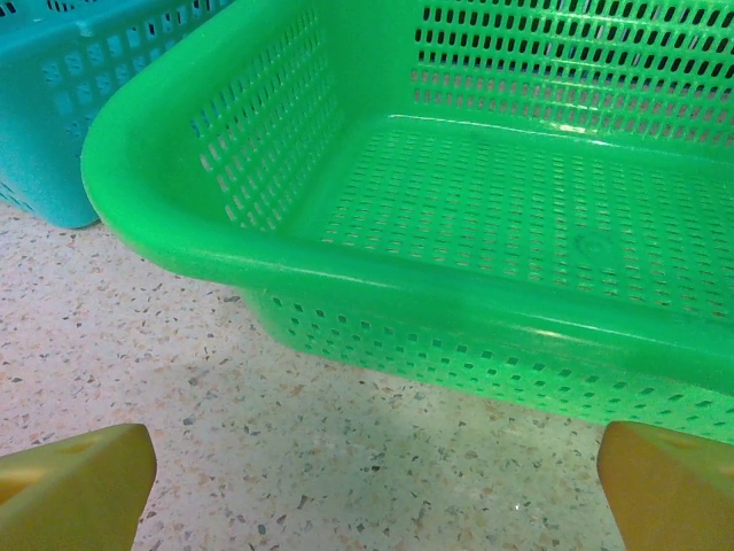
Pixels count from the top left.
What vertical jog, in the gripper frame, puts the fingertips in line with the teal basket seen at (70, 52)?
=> Up by 75mm.
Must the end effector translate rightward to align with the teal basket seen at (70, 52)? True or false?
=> False.
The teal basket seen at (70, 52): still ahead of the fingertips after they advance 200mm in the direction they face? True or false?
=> False.
